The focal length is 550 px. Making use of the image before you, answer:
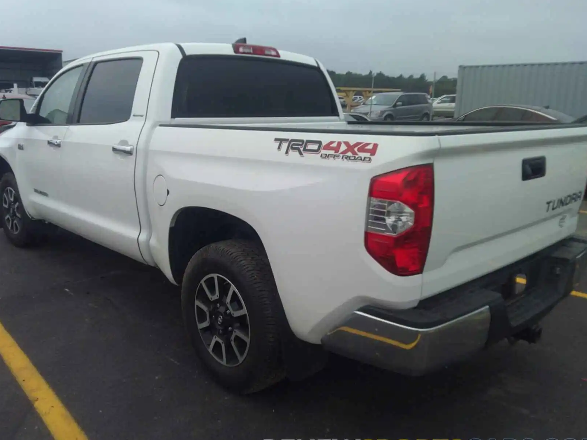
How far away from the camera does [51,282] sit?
4.86 metres

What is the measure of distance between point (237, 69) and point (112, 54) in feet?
3.31

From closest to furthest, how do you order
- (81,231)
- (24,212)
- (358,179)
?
(358,179) → (81,231) → (24,212)

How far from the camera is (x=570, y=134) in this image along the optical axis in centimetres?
307

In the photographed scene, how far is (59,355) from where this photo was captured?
11.6 feet

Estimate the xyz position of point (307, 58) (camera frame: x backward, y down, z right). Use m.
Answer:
(-4.64, -1.37, 0.12)

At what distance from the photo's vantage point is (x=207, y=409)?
3.00 metres

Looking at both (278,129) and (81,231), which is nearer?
(278,129)

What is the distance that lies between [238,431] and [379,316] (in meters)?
1.08

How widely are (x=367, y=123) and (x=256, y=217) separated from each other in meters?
2.22

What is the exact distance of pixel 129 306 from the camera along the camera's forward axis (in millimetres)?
4371

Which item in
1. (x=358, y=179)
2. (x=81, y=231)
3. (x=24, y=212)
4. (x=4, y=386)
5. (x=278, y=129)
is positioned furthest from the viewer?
(x=24, y=212)

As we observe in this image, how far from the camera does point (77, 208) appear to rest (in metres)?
4.35

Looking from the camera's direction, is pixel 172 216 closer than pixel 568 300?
Yes

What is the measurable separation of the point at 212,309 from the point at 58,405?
100 centimetres

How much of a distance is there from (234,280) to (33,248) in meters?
3.88

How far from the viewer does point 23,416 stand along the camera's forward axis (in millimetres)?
2907

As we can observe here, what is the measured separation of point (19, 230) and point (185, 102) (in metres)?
3.07

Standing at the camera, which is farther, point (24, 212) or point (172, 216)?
point (24, 212)

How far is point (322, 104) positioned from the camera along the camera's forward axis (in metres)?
4.69

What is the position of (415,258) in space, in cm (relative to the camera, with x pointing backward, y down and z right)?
(-226, 16, 50)

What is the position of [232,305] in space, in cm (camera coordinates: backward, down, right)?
(-299, 47, -33)

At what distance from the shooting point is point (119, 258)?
220 inches
